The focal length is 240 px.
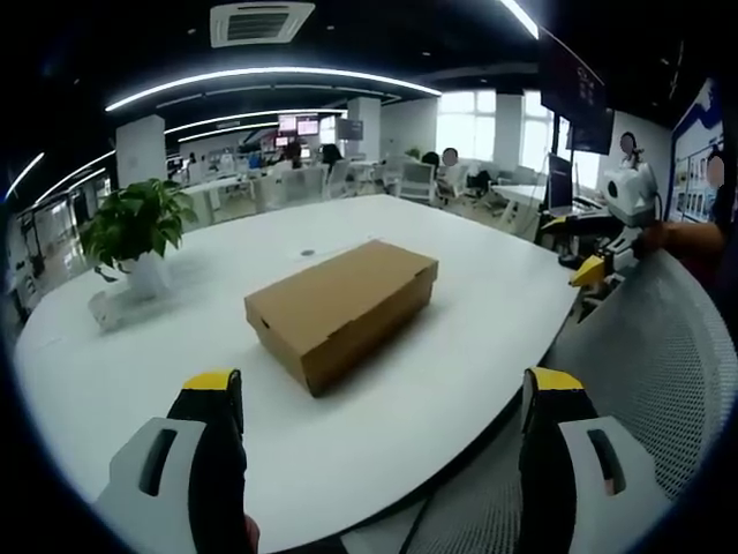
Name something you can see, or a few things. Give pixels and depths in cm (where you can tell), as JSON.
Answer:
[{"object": "shoe box", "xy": [343, 309], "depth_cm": 31.0}, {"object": "plant", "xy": [136, 231]}, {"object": "white table", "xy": [484, 289], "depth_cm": 51.7}]

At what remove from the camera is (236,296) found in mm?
473

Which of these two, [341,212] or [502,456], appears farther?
[341,212]

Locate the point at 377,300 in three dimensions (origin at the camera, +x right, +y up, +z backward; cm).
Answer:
(-0.2, -4.4, -32.8)

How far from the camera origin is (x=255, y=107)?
4.853m

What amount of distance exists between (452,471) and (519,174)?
5.048 m

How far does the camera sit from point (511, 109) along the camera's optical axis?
379.2 centimetres

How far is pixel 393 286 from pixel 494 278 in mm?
330

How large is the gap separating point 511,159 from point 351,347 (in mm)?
5276

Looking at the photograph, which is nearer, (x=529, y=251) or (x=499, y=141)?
(x=529, y=251)

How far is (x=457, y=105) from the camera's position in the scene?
4.646 meters

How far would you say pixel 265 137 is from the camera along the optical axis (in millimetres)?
5354

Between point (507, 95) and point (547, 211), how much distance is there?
197.63 inches

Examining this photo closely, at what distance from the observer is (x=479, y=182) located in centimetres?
425.9

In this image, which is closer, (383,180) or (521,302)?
(521,302)

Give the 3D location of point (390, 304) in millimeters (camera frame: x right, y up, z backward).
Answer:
(16, -51, -348)

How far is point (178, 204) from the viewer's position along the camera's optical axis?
18.30 inches

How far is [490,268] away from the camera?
604 millimetres
